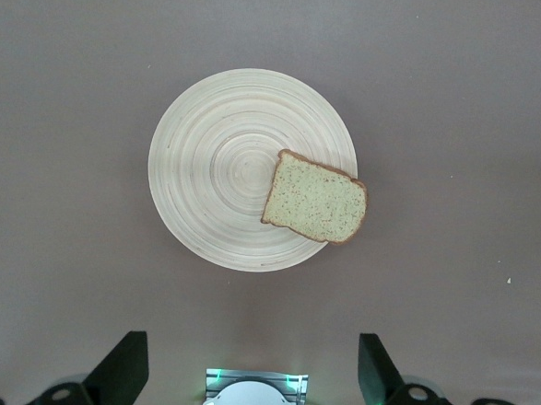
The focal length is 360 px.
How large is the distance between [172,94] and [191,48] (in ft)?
0.225

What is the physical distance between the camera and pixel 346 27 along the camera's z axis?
480 millimetres

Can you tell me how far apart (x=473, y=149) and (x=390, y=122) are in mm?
136

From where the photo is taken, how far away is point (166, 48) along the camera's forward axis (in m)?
0.494

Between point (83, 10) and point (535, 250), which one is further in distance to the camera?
point (535, 250)

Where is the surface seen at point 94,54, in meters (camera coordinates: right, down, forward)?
(-0.244, -0.205, 0.497)

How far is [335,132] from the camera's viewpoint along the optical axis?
49.1 cm

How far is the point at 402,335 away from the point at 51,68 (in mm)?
714

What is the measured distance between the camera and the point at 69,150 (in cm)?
54.3

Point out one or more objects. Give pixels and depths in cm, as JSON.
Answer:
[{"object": "slice", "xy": [315, 198], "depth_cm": 51.0}]

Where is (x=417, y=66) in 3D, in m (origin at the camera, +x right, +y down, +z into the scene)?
(0.206, -0.190, 0.494)

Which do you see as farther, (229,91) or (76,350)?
(76,350)

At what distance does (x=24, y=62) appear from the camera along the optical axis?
0.502 metres

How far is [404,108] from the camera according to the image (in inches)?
20.20

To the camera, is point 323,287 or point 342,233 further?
point 323,287

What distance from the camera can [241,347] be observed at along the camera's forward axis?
0.661 m

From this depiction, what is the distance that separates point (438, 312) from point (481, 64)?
0.413 metres

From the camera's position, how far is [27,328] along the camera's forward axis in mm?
652
